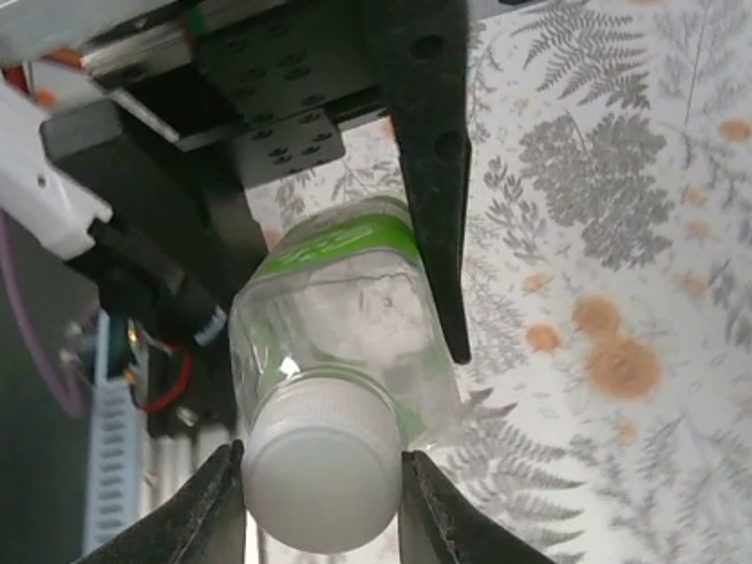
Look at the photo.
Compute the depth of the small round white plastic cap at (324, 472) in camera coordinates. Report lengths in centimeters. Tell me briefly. The small round white plastic cap at (324, 472) appears at a camera distance of 13.4 centimeters.
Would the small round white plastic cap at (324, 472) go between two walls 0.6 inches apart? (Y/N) N
